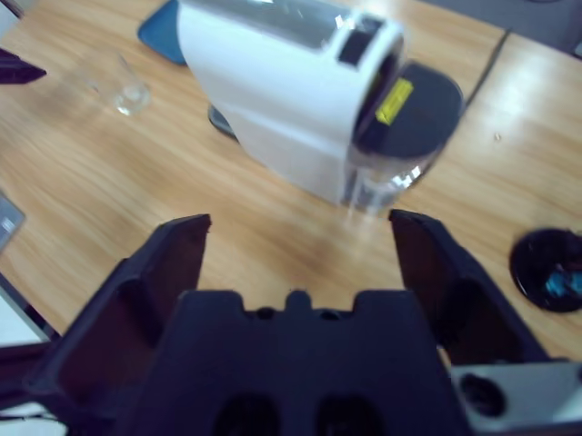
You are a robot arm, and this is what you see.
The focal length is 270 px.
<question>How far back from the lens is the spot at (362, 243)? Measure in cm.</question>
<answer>37.7 centimetres</answer>
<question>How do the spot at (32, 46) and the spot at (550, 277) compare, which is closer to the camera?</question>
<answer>the spot at (550, 277)</answer>
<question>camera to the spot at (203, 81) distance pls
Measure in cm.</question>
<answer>29.5 centimetres</answer>
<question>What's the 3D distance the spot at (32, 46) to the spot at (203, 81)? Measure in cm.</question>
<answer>62.2 centimetres</answer>
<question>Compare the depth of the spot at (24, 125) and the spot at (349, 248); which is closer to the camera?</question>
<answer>the spot at (349, 248)</answer>
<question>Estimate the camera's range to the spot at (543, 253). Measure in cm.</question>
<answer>33.6 centimetres</answer>
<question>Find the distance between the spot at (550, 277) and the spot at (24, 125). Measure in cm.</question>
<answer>89.5 centimetres</answer>
